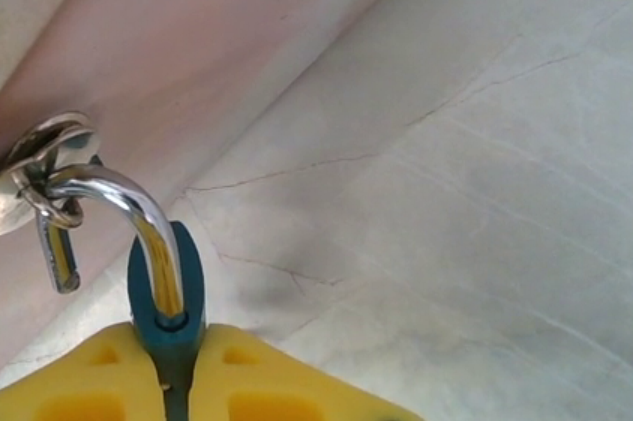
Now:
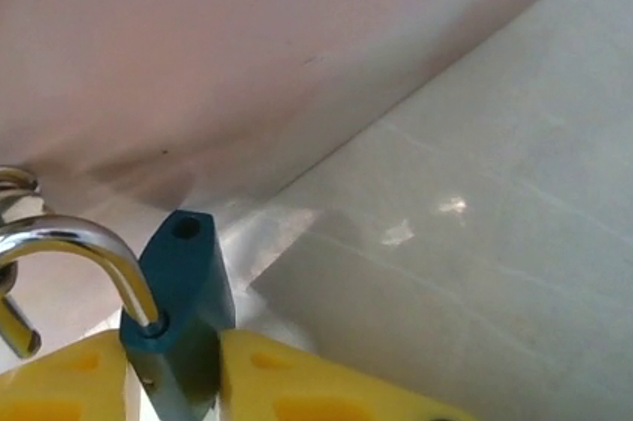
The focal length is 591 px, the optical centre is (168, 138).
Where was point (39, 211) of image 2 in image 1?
moved
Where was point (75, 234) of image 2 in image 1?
moved
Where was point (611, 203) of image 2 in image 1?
out of view
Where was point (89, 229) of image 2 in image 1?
moved
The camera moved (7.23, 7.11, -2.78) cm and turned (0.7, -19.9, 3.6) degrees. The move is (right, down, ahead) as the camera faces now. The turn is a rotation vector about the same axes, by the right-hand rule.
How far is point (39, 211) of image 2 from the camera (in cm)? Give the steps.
Same point in image 1: it moved, so can't triangulate
Estimated depth ≈ 7.4 cm
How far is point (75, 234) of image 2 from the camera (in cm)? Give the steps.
Same point in image 1: it moved, so can't triangulate
Estimated depth ≈ 7.0 cm
